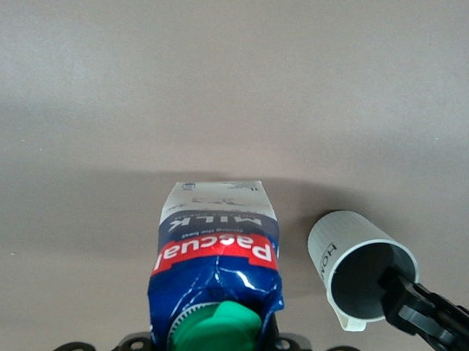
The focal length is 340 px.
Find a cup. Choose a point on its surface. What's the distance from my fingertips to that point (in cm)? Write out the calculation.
Where the fingertips would meet: at (222, 331), depth ≈ 16.4 cm
Cup: at (351, 252), depth ≈ 30.2 cm
Ahead = object depth - fingertip depth = 30.2 - 16.4 = 13.8 cm
Right of the fingertips ≈ 10.7 cm
Down from the fingertips ≈ -1.9 cm
Total distance = √(ahead² + right² + down²) = √(13.8² + 10.7² + (-1.9)²) = 17.6 cm
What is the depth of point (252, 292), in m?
0.120
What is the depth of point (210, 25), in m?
0.319
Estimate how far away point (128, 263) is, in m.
0.381
